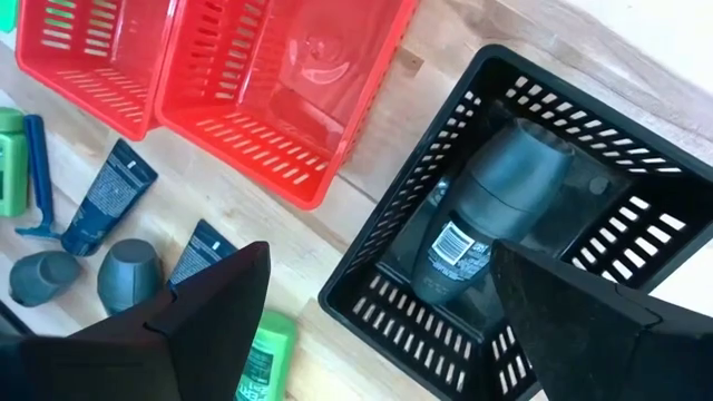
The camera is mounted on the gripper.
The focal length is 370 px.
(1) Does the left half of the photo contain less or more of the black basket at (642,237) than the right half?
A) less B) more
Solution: A
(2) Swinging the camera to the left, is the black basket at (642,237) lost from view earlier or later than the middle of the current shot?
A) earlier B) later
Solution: A
